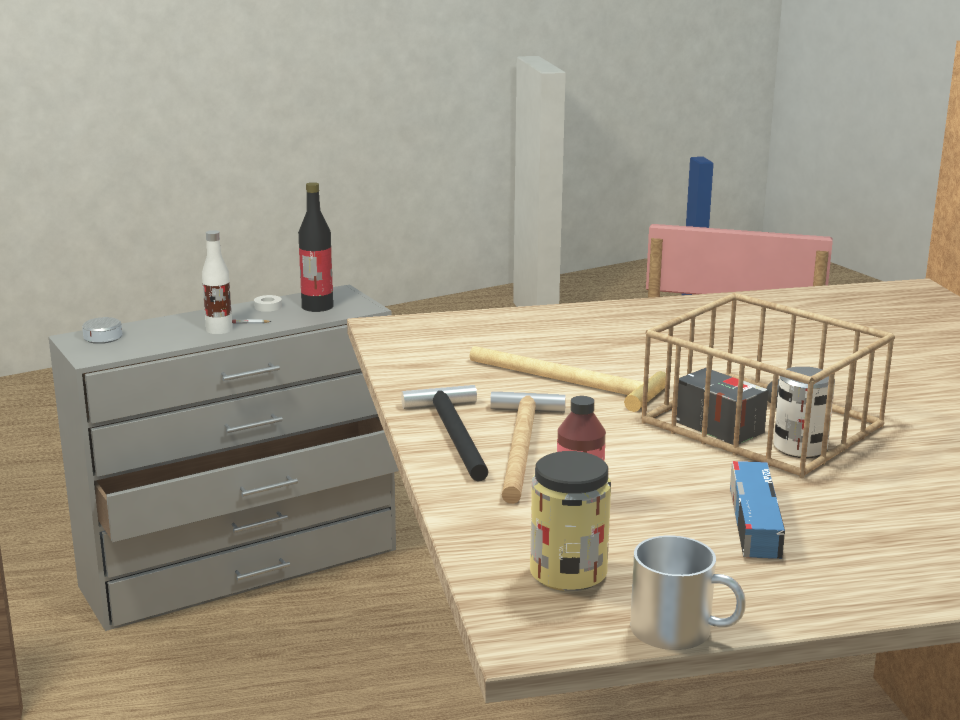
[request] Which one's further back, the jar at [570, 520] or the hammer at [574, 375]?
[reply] the hammer
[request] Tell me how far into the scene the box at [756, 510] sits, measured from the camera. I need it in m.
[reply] 1.64 m
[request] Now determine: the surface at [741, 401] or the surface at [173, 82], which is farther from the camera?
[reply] the surface at [173, 82]
